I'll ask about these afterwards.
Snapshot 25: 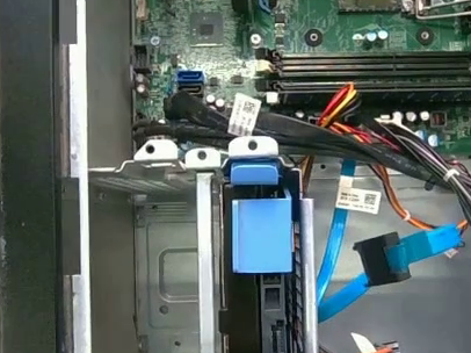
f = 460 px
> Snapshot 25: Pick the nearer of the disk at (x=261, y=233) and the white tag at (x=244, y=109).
The disk
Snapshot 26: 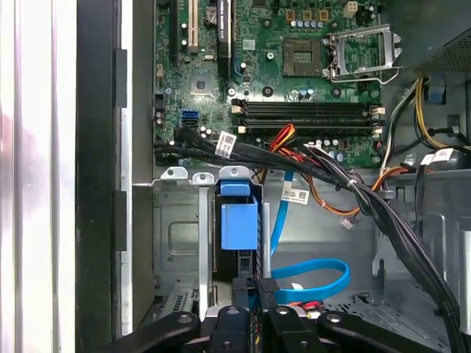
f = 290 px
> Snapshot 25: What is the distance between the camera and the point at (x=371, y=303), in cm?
Approx. 31.1 centimeters
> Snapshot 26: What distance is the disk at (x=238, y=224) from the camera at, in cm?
Approx. 16.8 centimeters
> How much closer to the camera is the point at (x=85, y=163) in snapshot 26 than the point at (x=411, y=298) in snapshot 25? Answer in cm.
16.2 centimeters
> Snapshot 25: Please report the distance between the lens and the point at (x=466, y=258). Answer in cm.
Approx. 30.9 centimeters
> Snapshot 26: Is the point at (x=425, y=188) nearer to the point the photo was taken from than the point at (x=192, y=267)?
Yes
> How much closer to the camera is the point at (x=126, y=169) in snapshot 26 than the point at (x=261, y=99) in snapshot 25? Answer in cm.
15.1 centimeters
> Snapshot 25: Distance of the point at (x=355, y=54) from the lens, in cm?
Approx. 29.9 centimeters
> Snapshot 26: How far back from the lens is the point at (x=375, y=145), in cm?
Approx. 31.3 centimeters
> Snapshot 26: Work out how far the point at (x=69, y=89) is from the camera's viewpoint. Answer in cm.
Approx. 31.9 centimeters
